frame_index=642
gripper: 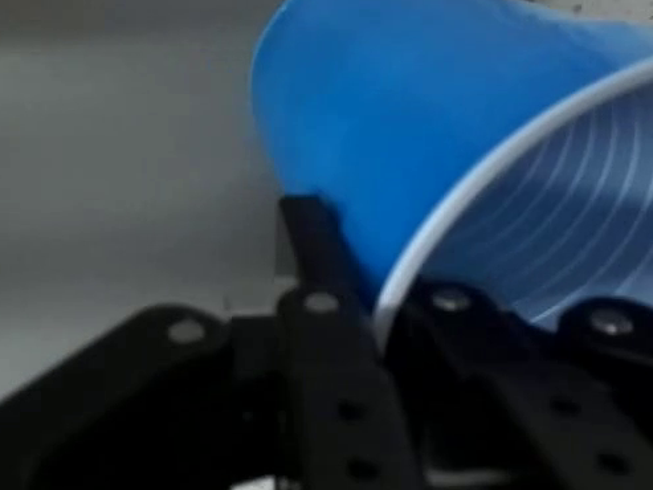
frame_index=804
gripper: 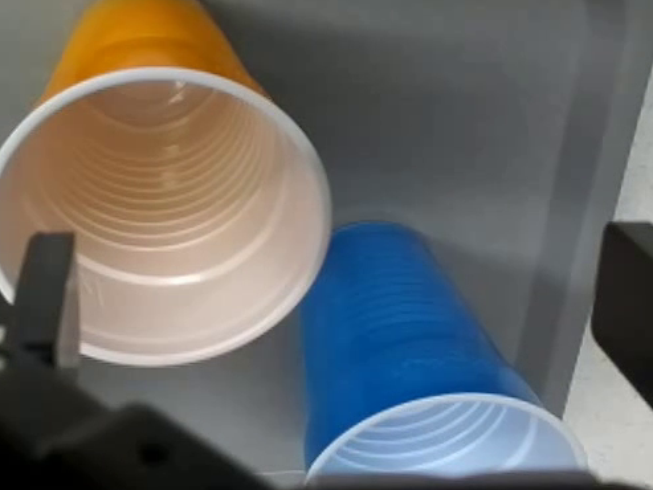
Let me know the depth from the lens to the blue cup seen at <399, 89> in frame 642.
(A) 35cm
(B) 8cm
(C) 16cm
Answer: C
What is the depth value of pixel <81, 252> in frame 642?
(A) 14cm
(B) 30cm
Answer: B
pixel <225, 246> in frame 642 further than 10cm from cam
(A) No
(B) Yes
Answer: B
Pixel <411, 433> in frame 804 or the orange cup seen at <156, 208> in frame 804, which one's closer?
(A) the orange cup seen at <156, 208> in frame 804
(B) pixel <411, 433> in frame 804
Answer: A
